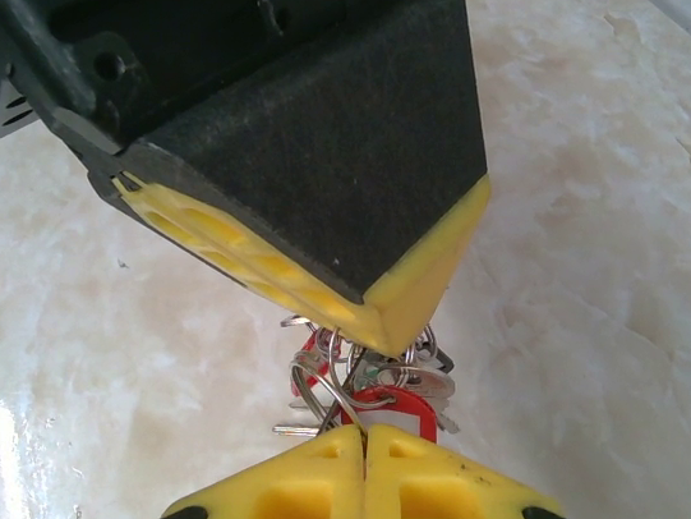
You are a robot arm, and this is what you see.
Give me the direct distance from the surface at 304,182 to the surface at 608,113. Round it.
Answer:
Around 16 in, point to point.
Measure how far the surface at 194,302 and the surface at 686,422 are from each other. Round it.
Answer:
Looks like 11 in.
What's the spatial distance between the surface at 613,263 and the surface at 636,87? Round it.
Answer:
Just about 7 in.
